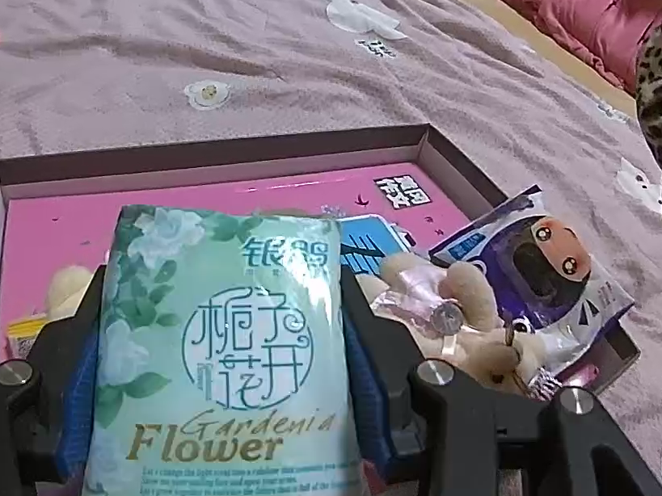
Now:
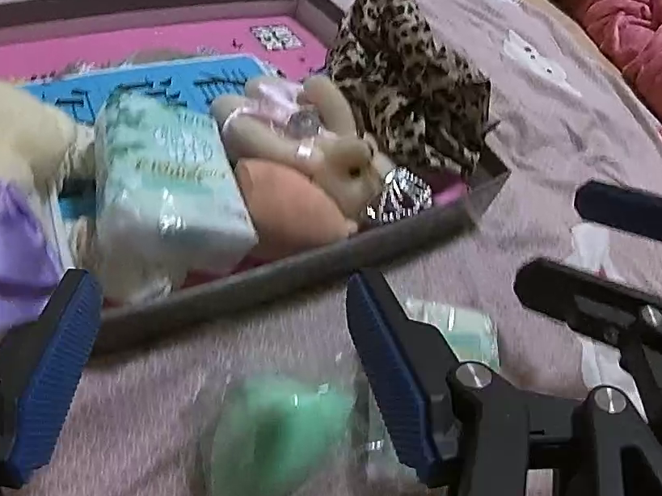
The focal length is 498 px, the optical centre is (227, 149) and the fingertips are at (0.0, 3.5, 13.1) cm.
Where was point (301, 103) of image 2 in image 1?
[443, 296]
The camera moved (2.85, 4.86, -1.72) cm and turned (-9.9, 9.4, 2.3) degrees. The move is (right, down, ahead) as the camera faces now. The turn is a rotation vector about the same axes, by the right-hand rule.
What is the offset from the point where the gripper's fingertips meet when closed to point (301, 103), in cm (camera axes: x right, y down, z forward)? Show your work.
Match in image 1: (443, 296)
Lens distortion: too large to triangulate
Depth ≈ 24.8 cm
Right of the camera = (x - centre x) * depth / focal length = (301 - 227) * 24.8 / 498 = 3.7 cm
Down from the camera = (y - centre y) * depth / focal length = (103 - 149) * 24.8 / 498 = -2.3 cm
Offset = (right, down, depth) - fingertips = (3.7, -2.3, 24.8) - (0.0, 3.5, 13.1) = (3.7, -5.8, 11.7) cm
Between the fingers? no
